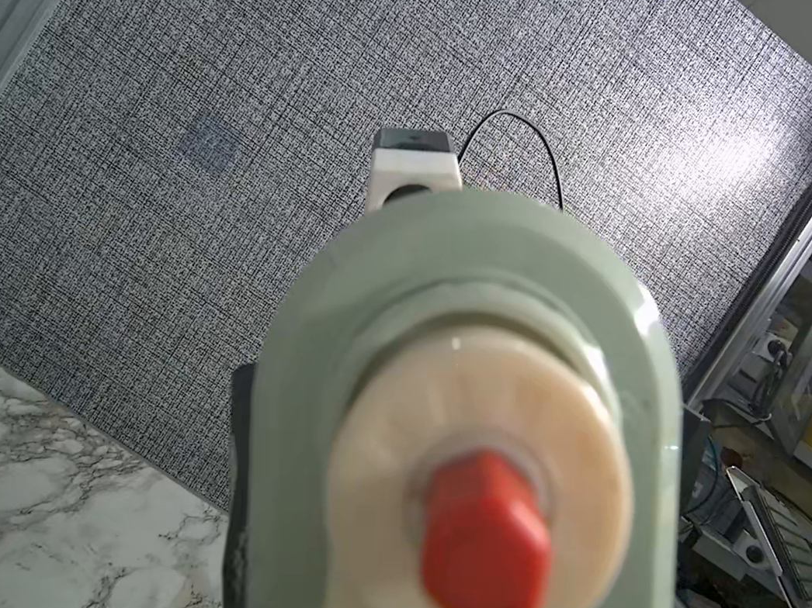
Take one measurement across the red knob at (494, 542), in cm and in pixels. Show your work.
Physical size ≈ 1.3 cm
Edge pixels: (424, 537), (551, 547)
Size in pixels = √((551 − 424)² + (547 − 537)²) = 127 px
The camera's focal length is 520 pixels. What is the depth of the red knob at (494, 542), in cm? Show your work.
Depth = focal length × physical size / size in pixels = 520 × 1.3 / 127 = 5.3 cm
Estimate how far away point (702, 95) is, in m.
0.712
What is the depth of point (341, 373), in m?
0.068
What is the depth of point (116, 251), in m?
0.678
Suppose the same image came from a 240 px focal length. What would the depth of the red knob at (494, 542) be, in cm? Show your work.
Depth = focal length × physical size / size in pixels = 240 × 1.3 / 127 = 2.5 cm
